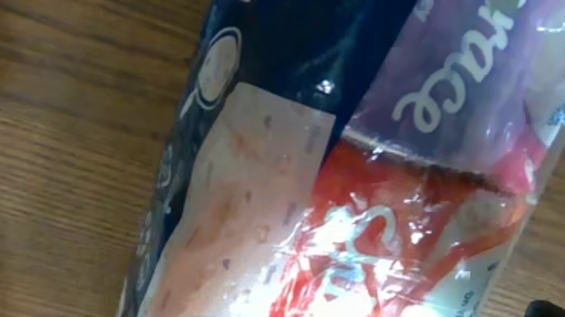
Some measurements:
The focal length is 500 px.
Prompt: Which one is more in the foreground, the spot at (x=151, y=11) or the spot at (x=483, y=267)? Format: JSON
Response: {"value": "spot at (x=483, y=267)"}

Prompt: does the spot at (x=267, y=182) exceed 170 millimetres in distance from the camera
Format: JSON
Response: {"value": false}

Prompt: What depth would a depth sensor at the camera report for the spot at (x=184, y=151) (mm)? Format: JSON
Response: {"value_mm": 97}

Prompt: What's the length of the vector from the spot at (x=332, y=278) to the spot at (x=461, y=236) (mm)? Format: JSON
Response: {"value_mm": 24}

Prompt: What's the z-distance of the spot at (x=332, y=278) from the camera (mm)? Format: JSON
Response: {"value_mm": 89}

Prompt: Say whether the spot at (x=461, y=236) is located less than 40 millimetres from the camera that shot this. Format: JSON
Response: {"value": false}

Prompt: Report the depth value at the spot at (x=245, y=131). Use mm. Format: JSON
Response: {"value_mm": 82}

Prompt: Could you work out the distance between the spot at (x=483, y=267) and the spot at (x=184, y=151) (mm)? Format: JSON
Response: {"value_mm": 60}

